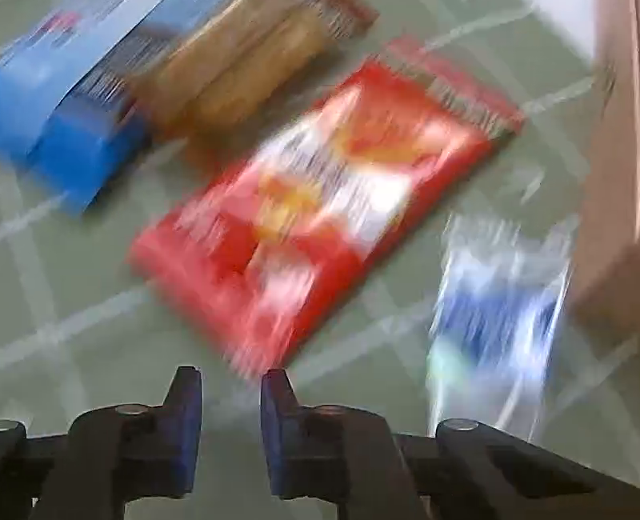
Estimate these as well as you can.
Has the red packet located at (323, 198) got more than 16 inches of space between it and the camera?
no
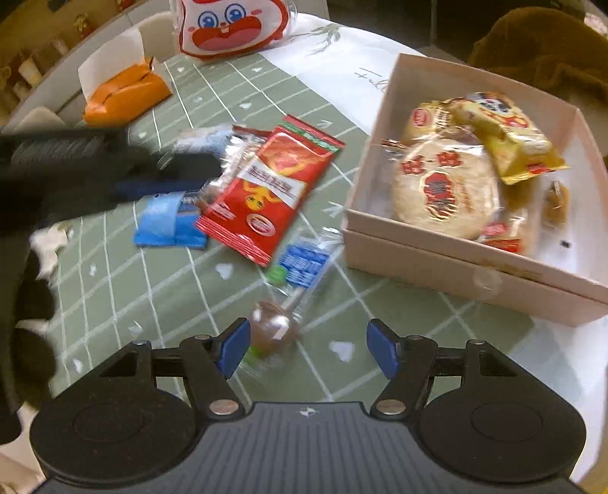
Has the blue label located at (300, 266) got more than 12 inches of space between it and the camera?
no
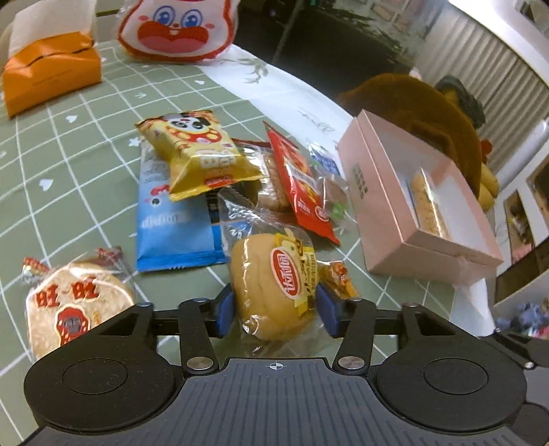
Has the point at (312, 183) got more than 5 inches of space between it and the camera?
yes
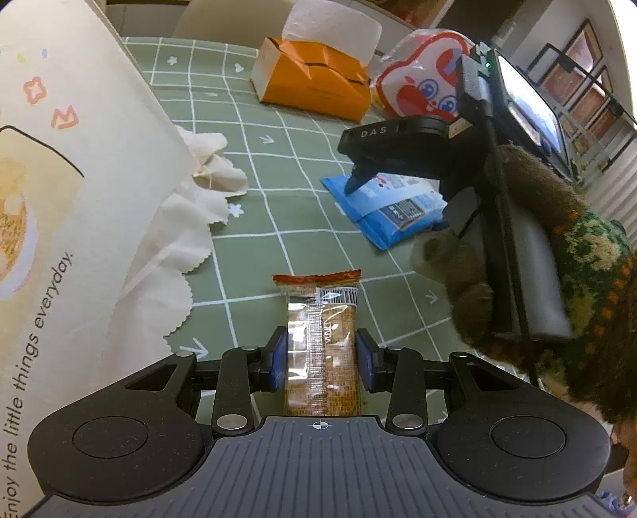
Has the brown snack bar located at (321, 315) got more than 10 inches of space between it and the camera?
no
